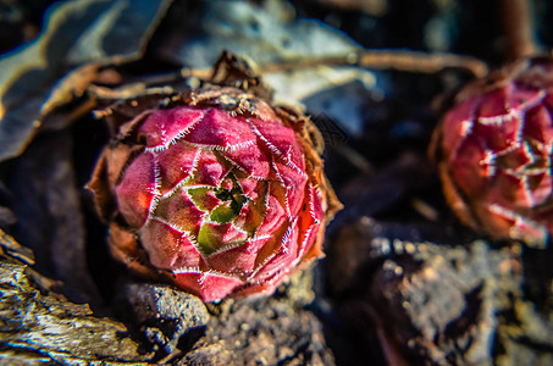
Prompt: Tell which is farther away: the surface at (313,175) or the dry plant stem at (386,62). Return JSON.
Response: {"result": "dry plant stem at (386,62)"}

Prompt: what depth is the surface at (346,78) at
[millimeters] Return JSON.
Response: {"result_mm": 71}

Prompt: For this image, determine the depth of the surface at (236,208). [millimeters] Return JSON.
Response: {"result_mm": 46}

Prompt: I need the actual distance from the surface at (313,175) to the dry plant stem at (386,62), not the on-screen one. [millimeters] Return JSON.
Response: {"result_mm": 31}

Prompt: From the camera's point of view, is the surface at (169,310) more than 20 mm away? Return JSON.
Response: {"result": true}

